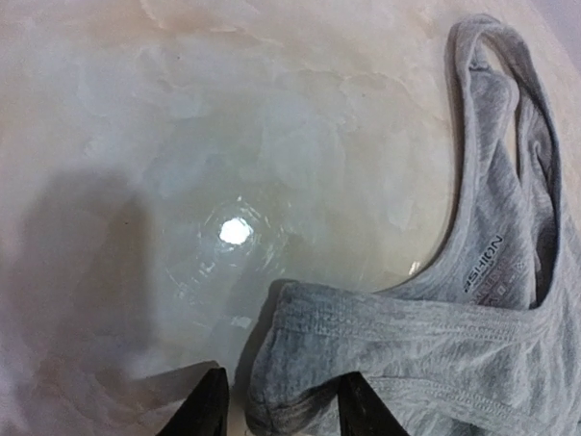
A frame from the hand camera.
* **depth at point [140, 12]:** 4 inches.
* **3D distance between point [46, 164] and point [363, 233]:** 4 inches.
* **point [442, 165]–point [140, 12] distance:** 5 inches.
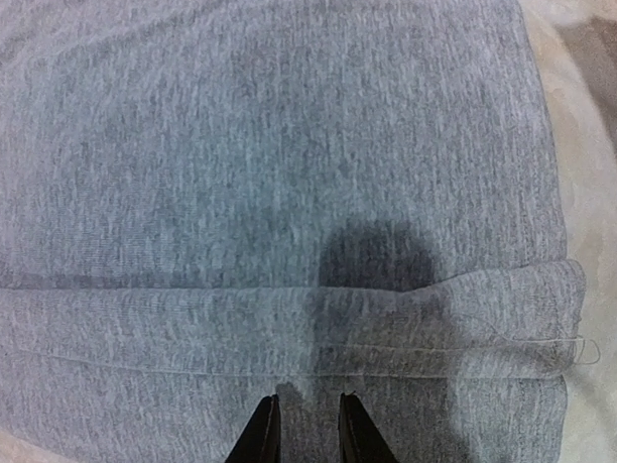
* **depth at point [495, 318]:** 4 inches.
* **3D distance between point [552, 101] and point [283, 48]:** 4 inches.
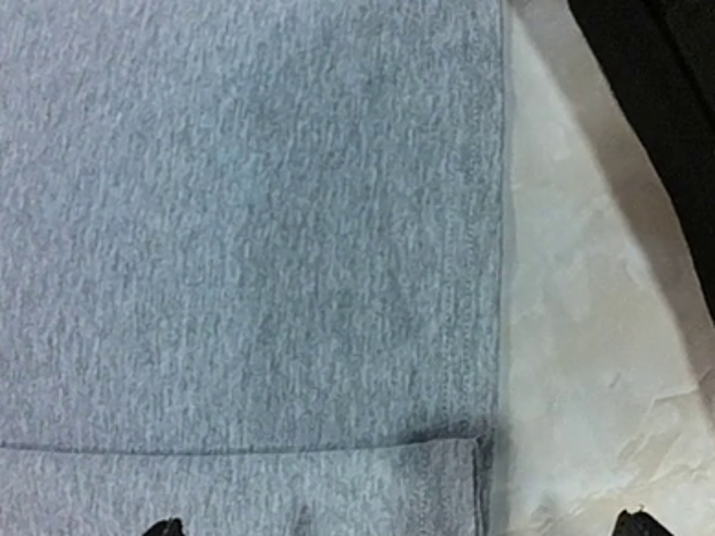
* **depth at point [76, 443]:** 8 inches.
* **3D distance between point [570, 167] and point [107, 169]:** 6 inches.
